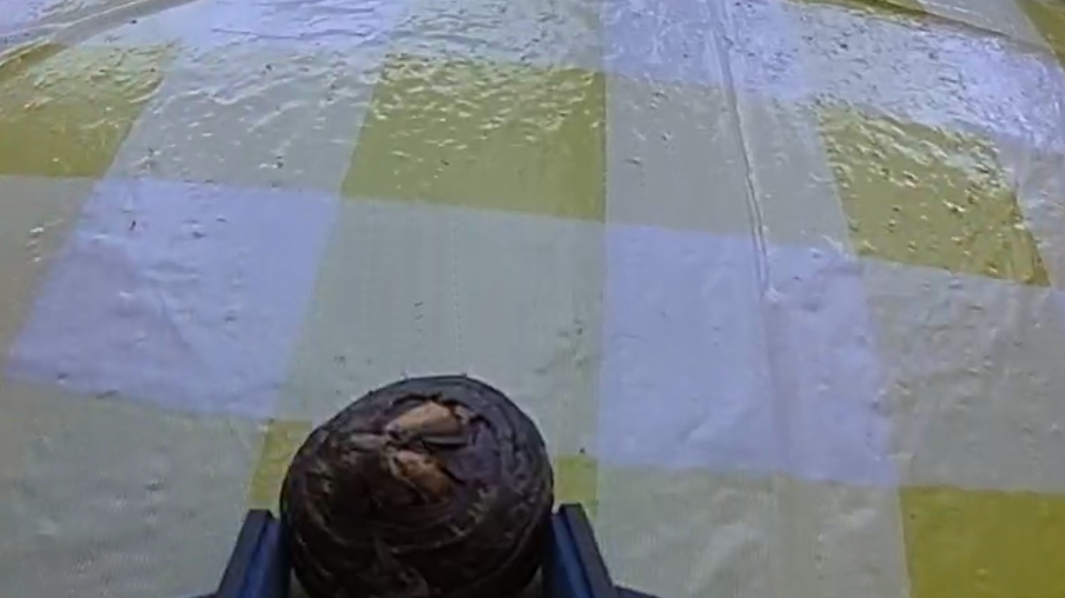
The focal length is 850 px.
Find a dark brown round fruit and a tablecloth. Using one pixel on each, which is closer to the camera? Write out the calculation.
Dark brown round fruit: at (417, 503), depth ≈ 10.9 cm
Tablecloth: at (562, 40), depth ≈ 21.6 cm
Comparison: 10.9 < 21.6
Closer: dark brown round fruit
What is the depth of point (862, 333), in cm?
15.4
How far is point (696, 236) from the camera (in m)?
0.171
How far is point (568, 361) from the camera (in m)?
0.152
